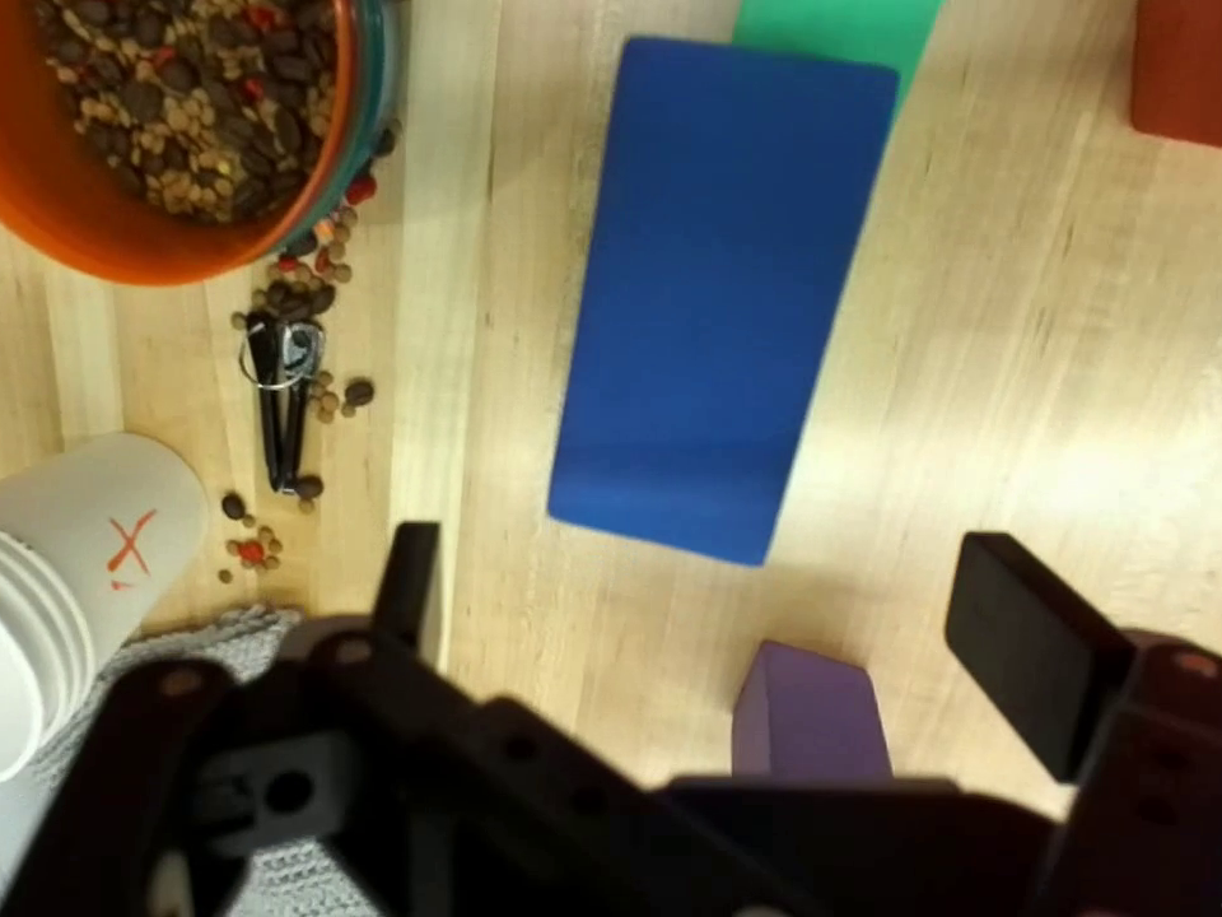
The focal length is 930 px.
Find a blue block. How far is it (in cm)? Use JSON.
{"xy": [746, 131], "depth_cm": 12.3}
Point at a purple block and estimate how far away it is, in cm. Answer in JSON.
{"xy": [808, 730], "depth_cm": 28.7}
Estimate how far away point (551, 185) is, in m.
0.281
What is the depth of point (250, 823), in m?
0.110
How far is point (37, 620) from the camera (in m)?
0.258
